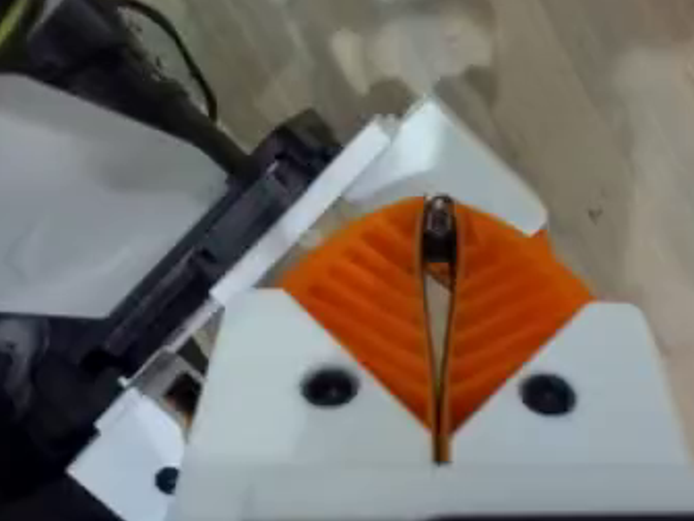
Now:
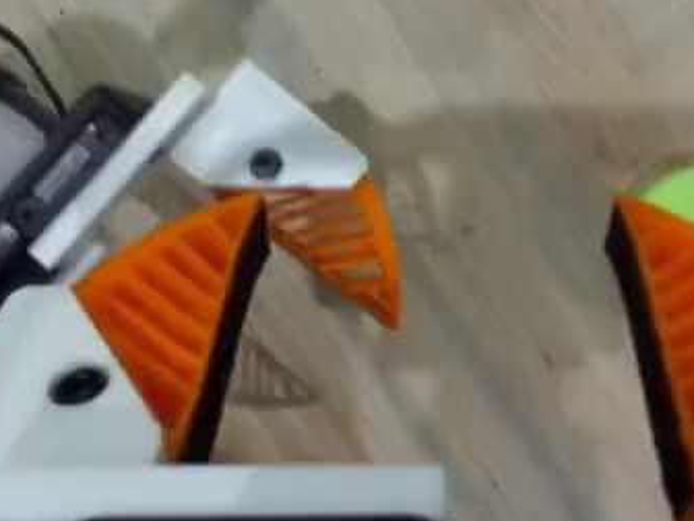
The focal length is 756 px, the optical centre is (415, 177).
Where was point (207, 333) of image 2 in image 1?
on the gripper
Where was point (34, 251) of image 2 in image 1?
[215, 290]
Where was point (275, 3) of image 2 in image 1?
out of view
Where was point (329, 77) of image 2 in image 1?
[462, 48]
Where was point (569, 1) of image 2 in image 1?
out of view
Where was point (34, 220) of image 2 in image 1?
[215, 261]
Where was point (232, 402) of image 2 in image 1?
hidden
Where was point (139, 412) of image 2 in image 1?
on the gripper
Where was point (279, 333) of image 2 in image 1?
hidden
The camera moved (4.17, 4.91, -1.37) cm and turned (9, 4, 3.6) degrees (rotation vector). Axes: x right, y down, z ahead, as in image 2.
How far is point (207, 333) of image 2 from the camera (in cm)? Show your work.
Match in image 1: it moves with the camera, so can't triangulate
Depth by eye ≈ 13.3 cm
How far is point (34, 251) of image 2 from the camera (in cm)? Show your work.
Match in image 1: (215, 290)
Lens distortion: small
With the camera's turn undone = (215, 290) rotated by (-9, -4, -3.6) degrees = (160, 434)
Disparity in y = 434 - 251 = 183 px
Pixels from centre = 434 - 177 = 257 px
Depth = (focal length * move down - pixels from centre * move ahead) / disparity = (756 * 4.91 - 257 * (-1.37)) / 183 = (3711.96 - (-352.09)) / 183 = 4064.05 / 183 = 22.2 cm
